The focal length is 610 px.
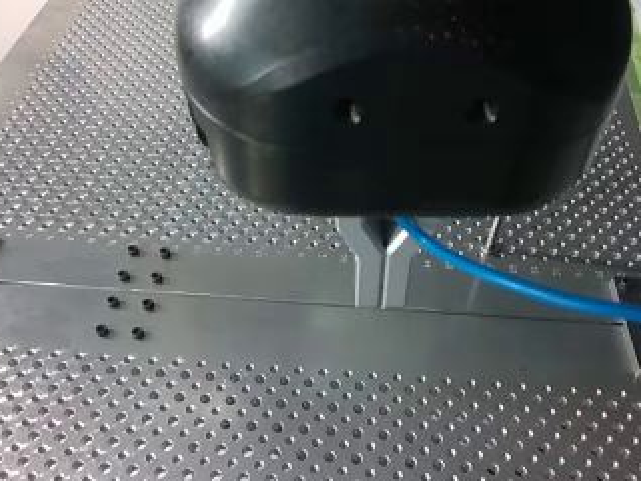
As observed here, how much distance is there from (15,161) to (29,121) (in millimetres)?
70

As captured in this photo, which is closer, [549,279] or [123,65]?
[549,279]

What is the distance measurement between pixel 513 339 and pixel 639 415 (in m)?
0.110

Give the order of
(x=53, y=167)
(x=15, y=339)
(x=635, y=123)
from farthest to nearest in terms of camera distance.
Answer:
(x=635, y=123) → (x=53, y=167) → (x=15, y=339)

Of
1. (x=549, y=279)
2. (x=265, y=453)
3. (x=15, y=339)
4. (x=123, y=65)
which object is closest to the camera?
(x=265, y=453)

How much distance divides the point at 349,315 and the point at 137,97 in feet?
1.326

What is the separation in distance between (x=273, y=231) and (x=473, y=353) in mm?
224

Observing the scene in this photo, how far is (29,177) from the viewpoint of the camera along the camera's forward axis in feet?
2.127

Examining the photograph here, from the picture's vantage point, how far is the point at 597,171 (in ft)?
2.164

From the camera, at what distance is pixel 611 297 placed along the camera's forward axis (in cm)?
54.3

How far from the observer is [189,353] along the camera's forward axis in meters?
0.503

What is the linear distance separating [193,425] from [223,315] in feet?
0.337

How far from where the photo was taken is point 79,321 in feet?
1.722

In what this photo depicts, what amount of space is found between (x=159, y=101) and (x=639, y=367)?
58.4cm

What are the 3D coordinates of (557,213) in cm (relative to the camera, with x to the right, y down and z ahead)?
(24.1, -2.7, 61.5)

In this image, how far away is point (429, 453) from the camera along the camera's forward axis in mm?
445

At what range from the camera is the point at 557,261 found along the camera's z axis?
572 mm

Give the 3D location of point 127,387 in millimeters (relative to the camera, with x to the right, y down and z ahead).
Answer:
(-152, 116, 482)

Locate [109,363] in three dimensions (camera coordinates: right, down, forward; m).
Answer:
(-0.171, 0.100, 0.497)

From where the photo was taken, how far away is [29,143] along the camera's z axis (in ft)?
2.249

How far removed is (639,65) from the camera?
80.0 centimetres

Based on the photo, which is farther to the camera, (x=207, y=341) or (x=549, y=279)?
(x=549, y=279)
